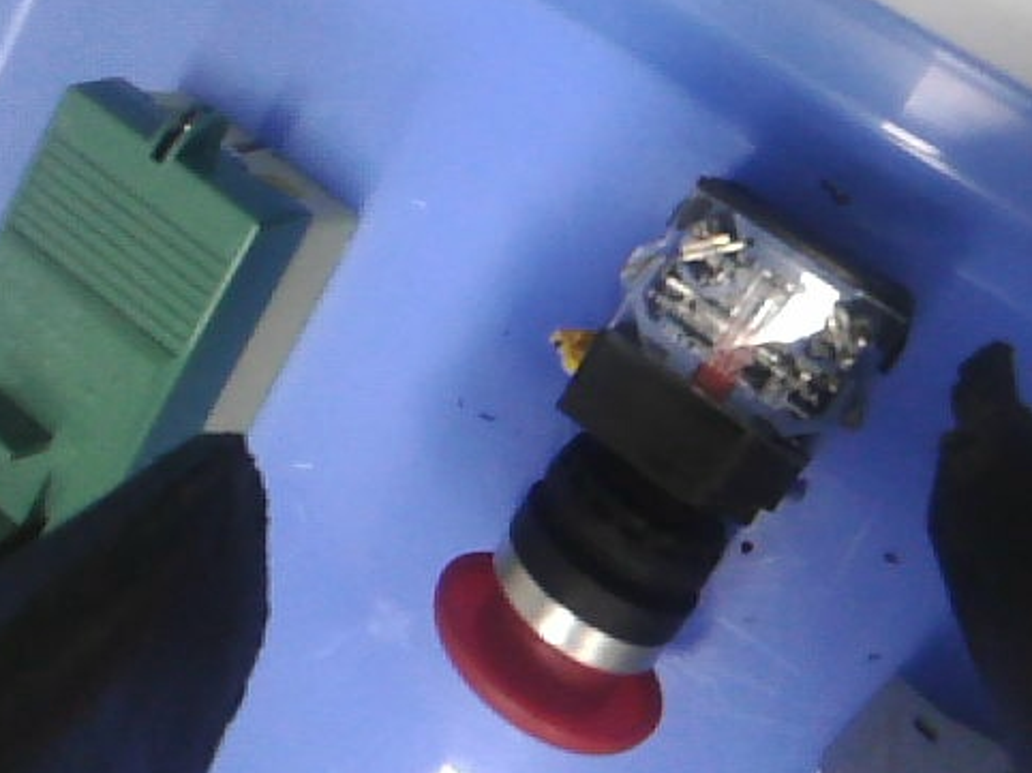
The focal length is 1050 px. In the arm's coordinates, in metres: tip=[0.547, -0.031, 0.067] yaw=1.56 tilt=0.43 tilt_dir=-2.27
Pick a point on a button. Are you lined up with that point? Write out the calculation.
Button: at (662, 480)
Going straight down, the gripper lands at: (643, 504)
Error right in the image ≈ 0.002 m
Error up in the image ≈ 0.004 m
Image right, in the arm's axes = (cos(yaw), sin(yaw)) = (cos(1.56), sin(1.56)) = (0.011, 1.000)
Image up, in the arm's axes = (-sin(yaw), cos(yaw)) = (-1.000, 0.011)
Move = error right × image right + error up × image up = 0.002 × (0.011, 1.000) + 0.004 × (-1.000, 0.011) = (-0.004, 0.002) m
Goal = tip + move = (0.547, -0.031) + (-0.004, 0.002) = (0.543, -0.029) m
Distance to move = √((-0.004)² + 0.002²) = 0.004 m
Lined up (within 0.02 m)? 0.004 < 0.02, so yes
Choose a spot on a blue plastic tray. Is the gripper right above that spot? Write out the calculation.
Blue plastic tray: at (450, 67)
Going straight down, the gripper lands at: (643, 504)
Error right in the image ≈ -0.042 m
Error up in the image ≈ 0.058 m
Image right, in the arm's axes = (cos(yaw), sin(yaw)) = (cos(1.56), sin(1.56)) = (0.011, 1.000)
Image up, in the arm's axes = (-sin(yaw), cos(yaw)) = (-1.000, 0.011)
Move = error right × image right + error up × image up = -0.042 × (0.011, 1.000) + 0.058 × (-1.000, 0.011) = (-0.058, -0.041) m
Goal = tip + move = (0.547, -0.031) + (-0.058, -0.041) = (0.489, -0.072) m
Distance to move = √((-0.058)² + (-0.041)²) = 0.071 m
Lined up (within 0.02 m)? 0.071 ≥ 0.02, so no
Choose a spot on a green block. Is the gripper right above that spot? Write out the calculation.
Green block: at (116, 302)
Going straight down, the gripper lands at: (643, 504)
Error right in the image ≈ -0.079 m
Error up in the image ≈ 0.020 m
Image right, in the arm's axes = (cos(yaw), sin(yaw)) = (cos(1.56), sin(1.56)) = (0.011, 1.000)
Image up, in the arm's axes = (-sin(yaw), cos(yaw)) = (-1.000, 0.011)
Move = error right × image right + error up × image up = -0.079 × (0.011, 1.000) + 0.020 × (-1.000, 0.011) = (-0.021, -0.079) m
Goal = tip + move = (0.547, -0.031) + (-0.021, -0.079) = (0.526, -0.110) m
Distance to move = √((-0.021)² + (-0.079)²) = 0.082 m
Lined up (within 0.02 m)? 0.082 ≥ 0.02, so no
